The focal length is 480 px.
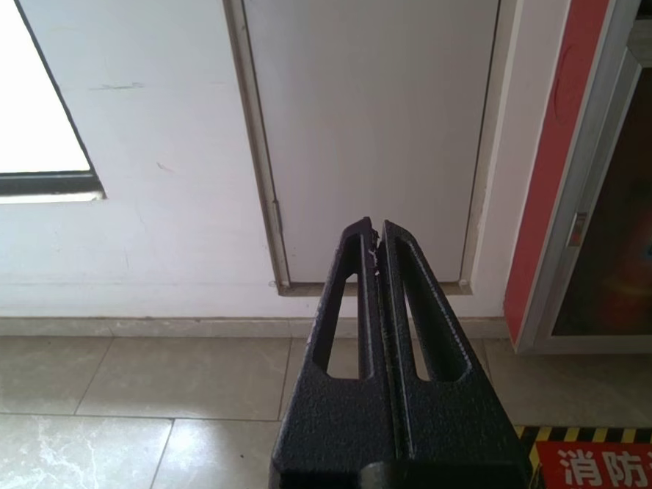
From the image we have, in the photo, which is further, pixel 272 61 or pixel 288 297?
pixel 288 297

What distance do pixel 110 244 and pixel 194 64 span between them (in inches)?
23.68

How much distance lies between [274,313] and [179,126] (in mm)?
641

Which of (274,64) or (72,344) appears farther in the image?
(72,344)

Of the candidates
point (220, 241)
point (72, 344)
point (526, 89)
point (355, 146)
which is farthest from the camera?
point (72, 344)

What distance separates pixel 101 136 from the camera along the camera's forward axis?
3.708 feet

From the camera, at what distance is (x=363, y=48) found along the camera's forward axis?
100.4cm

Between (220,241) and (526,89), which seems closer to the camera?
(526,89)

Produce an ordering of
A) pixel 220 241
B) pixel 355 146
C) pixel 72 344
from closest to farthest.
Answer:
pixel 355 146 < pixel 220 241 < pixel 72 344

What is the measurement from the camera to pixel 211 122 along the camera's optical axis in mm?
1091

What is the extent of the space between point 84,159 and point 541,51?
1120mm

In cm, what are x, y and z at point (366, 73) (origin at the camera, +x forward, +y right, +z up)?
(103.3, 8.7, 37.1)

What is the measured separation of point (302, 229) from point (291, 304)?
268 millimetres

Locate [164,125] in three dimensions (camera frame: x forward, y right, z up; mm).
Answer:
(1102, -371, 275)

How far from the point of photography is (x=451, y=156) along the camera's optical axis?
114.2 centimetres

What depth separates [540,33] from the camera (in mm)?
926

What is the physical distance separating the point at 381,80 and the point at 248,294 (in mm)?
735

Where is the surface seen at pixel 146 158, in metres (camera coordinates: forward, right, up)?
(1.161, -0.436, 0.208)

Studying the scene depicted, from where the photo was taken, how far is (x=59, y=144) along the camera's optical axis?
122.9cm

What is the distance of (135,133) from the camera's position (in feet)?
3.674

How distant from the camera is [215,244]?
4.319ft

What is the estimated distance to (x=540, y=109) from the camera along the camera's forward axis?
40.00 inches

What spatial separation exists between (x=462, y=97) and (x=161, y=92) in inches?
26.12
